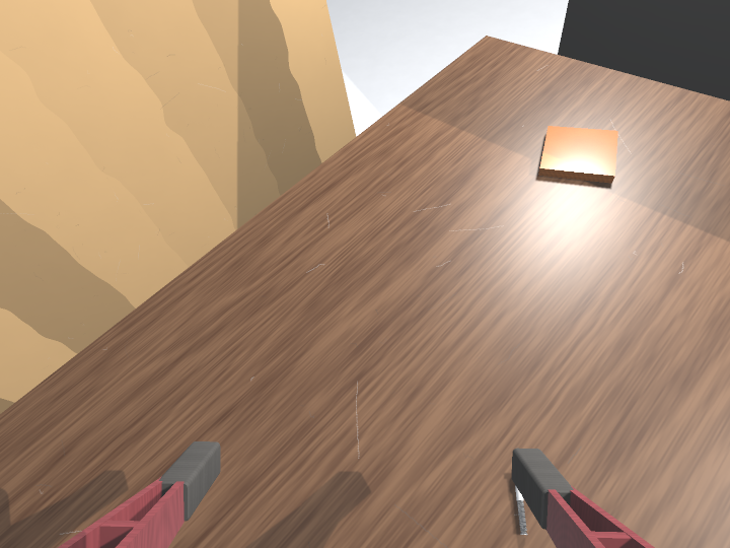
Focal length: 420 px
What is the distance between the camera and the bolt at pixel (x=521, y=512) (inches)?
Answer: I'd estimate 7.2 inches.
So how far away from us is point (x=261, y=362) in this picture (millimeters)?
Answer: Roughly 249 millimeters from the viewpoint.
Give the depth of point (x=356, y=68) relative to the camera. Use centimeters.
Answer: Point (x=356, y=68) sits about 158.5 centimeters away.
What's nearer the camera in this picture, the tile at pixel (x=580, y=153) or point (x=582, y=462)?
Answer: Point (x=582, y=462).
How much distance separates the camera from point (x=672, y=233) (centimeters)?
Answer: Approximately 25.2 centimeters.
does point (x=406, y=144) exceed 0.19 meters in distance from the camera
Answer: Yes
